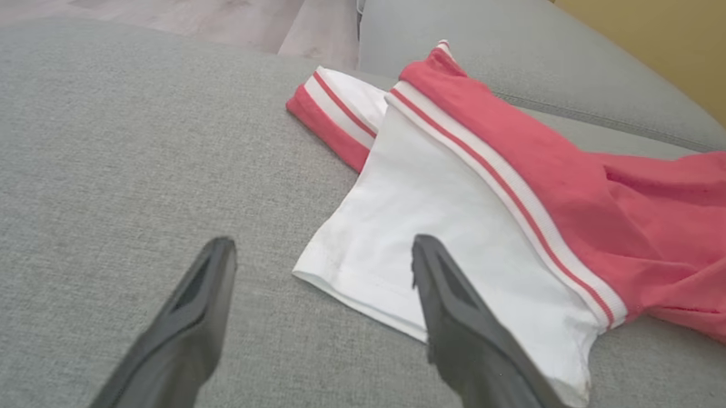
- the spot at pixel (590, 4) or the spot at pixel (467, 94) farther away: The spot at pixel (590, 4)
- the spot at pixel (442, 88) or the spot at pixel (203, 280) farther away: The spot at pixel (442, 88)
- the spot at pixel (625, 93) or the spot at pixel (554, 280) farther away: The spot at pixel (625, 93)
